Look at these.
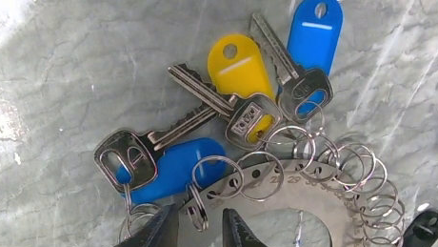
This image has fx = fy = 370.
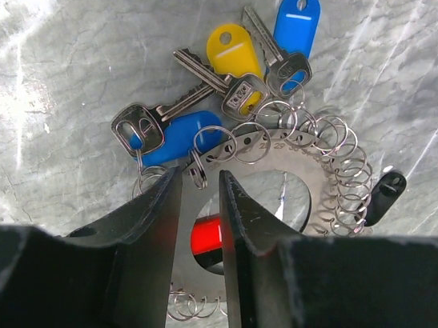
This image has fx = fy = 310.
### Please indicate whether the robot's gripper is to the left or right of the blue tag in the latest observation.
left

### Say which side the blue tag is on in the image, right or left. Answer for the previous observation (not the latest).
right

